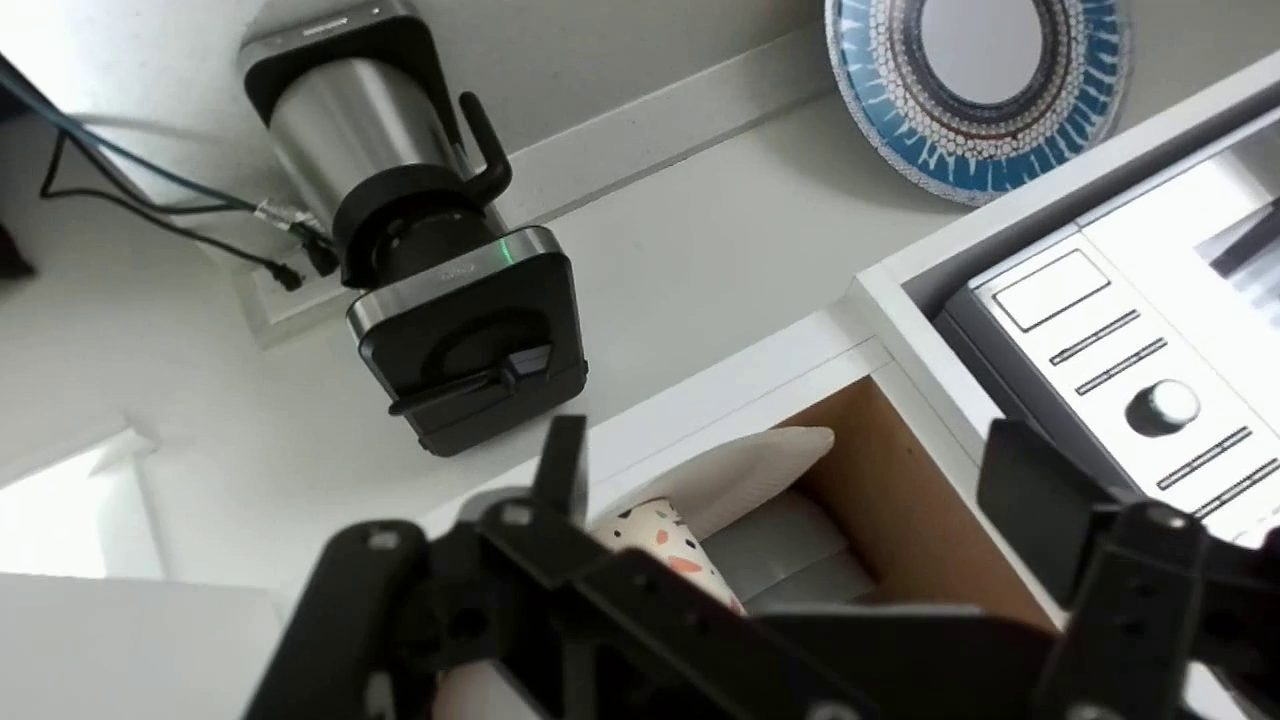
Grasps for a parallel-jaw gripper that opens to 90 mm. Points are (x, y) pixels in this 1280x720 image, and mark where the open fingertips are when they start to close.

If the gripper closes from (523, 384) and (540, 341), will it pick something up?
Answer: Yes

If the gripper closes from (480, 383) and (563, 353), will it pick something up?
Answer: Yes

